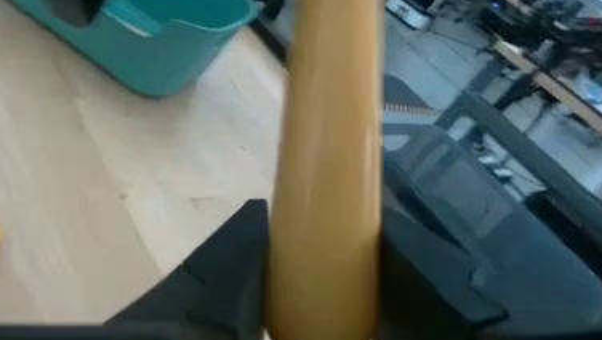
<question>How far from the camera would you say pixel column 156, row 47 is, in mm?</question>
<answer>Roughly 365 mm from the viewpoint.</answer>
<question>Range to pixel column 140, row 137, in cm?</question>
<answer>Roughly 36.1 cm.</answer>
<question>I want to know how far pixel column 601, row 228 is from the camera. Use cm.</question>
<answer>Depth: 226.5 cm.</answer>
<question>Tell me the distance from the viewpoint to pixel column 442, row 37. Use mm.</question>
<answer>Its depth is about 5155 mm.</answer>
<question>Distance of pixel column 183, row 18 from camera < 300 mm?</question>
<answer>no</answer>
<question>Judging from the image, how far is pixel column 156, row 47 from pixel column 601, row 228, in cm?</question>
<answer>Looks like 234.8 cm.</answer>
